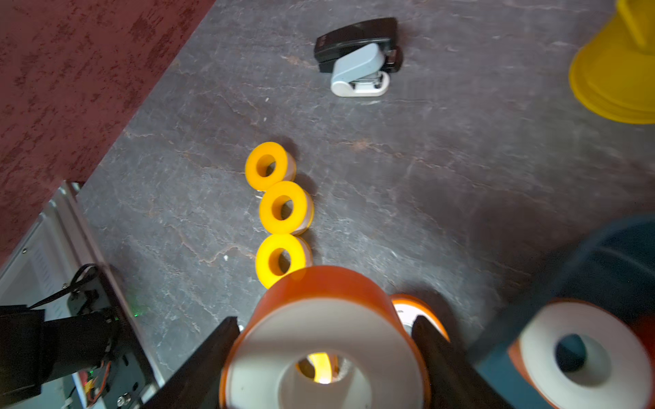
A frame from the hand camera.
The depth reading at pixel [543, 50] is 9.0 inches.
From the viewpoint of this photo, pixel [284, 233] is 9.8 inches away.
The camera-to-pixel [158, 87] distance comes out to 16.4 inches.
